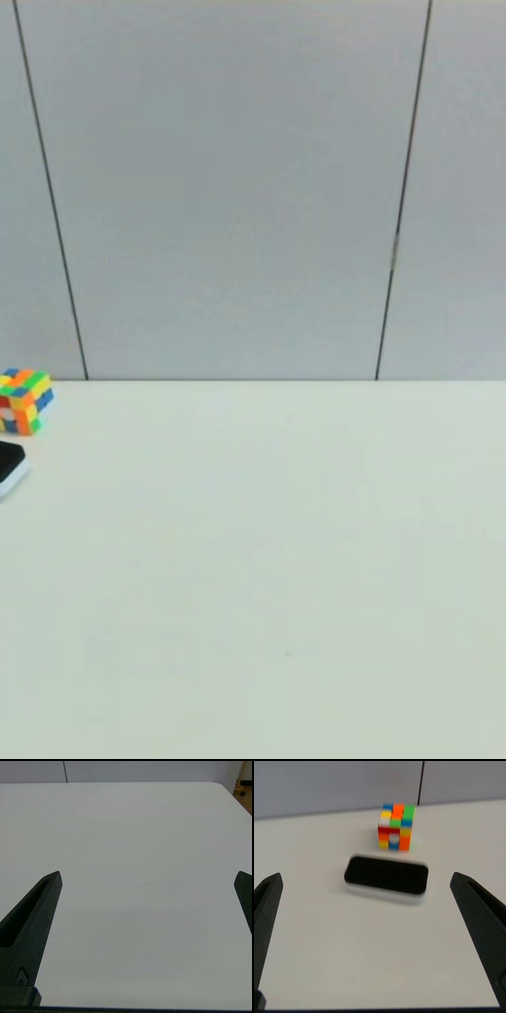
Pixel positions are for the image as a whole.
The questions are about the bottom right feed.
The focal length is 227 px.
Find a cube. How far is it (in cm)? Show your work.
Location: (396, 826)
Opposite edges: (391, 849), (398, 803)
Size in the image = sqrt((398 - 391)^2 + (849 - 803)^2) = 47 px
Actual size: about 8.0 cm
Distance = focal length * actual size / size in the image = 227 * 8.0 / 47 = 38.6 cm
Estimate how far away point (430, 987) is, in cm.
28.7
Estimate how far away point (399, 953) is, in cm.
31.4
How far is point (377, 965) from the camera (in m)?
0.309
